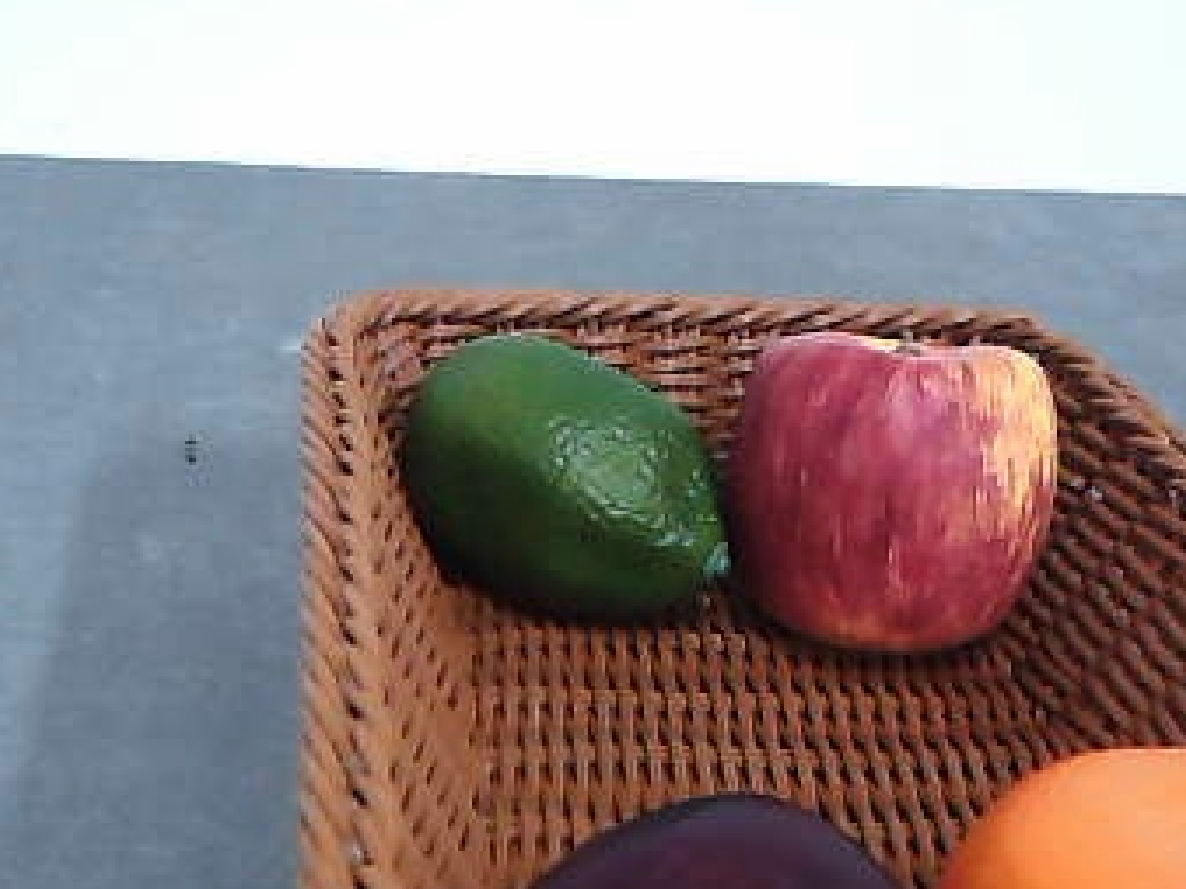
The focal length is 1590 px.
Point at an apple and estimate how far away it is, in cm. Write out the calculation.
Pixel: (886, 463)
Edges: (728, 479), (1052, 508)
Apparent span = sqrt((1052 - 728)^2 + (508 - 479)^2) = 325 px
Physical span ≈ 6.9 cm
Depth = focal length * physical span / apparent span = 1590 * 6.9 / 325 = 33.8 cm
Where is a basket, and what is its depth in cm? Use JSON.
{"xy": [474, 733], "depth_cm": 33.2}
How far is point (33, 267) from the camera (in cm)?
57.0
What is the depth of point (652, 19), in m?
0.671
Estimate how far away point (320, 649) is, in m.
0.266
